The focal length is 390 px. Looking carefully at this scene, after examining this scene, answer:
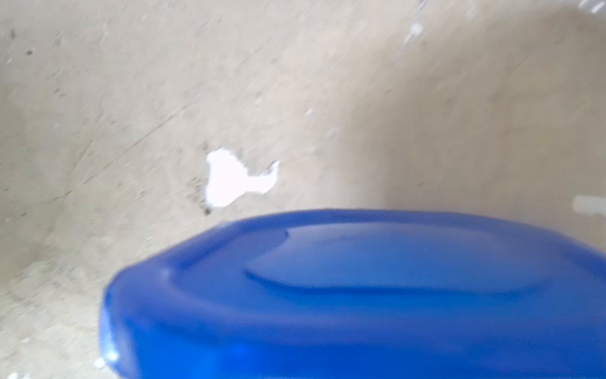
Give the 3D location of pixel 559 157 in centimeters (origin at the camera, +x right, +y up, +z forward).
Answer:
(8.3, 1.0, 11.5)

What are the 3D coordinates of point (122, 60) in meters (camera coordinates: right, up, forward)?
(-0.072, 0.048, 0.188)

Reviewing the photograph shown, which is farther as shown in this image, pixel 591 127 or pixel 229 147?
pixel 229 147

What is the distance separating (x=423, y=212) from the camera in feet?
0.426

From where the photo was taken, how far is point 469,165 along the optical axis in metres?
0.126

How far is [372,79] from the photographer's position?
0.471ft

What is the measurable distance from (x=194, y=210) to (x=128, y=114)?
0.049 m

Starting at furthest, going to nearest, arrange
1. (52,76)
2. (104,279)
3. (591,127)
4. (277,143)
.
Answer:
(52,76)
(104,279)
(277,143)
(591,127)

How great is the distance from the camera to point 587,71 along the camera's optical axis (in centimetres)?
11.5

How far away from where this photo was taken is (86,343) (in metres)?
0.178

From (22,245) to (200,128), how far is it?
0.097 meters

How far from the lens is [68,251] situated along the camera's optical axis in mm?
187

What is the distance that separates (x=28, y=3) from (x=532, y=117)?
0.719 ft

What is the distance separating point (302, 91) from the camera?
0.504ft

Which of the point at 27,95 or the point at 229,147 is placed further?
the point at 27,95

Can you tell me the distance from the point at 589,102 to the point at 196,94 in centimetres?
14.4

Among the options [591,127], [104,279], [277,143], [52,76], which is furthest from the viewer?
[52,76]

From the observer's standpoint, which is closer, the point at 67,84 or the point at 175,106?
the point at 175,106

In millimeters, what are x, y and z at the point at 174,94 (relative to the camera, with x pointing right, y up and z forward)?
(-49, 34, 176)

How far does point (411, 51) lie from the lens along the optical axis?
0.456 ft

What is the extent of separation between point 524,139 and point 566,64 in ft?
0.086

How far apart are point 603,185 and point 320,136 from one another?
3.83 inches

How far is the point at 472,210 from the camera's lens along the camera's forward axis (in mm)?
124
